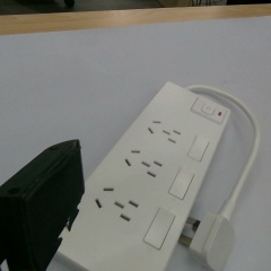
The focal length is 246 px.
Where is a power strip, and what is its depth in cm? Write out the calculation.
Position in the image: (159, 169)
Endpoints: (99, 163), (192, 203)
Span in the image = √((192 − 99)² + (203 − 163)²) = 101 px
Real span ≈ 8.5 cm
Depth = focal length × real span ÷ span in the image = 246 × 8.5 ÷ 101 = 20.7 cm
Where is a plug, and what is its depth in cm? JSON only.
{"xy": [212, 239], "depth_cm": 17.5}
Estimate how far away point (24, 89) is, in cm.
28.0
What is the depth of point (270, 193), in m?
0.252
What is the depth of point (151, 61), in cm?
35.9
